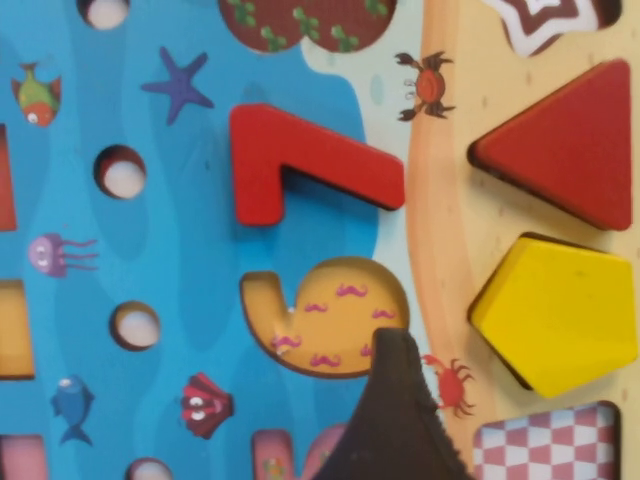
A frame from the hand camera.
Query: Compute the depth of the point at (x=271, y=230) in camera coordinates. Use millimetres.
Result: 145 mm
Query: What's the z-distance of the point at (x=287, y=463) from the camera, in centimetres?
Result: 15.3 cm
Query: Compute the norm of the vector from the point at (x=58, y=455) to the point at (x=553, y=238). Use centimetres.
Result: 13.3 cm
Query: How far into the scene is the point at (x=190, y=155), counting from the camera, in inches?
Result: 5.7 in
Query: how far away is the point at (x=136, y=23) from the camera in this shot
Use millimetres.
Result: 143 mm
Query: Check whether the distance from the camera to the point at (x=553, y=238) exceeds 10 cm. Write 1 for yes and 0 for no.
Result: 1
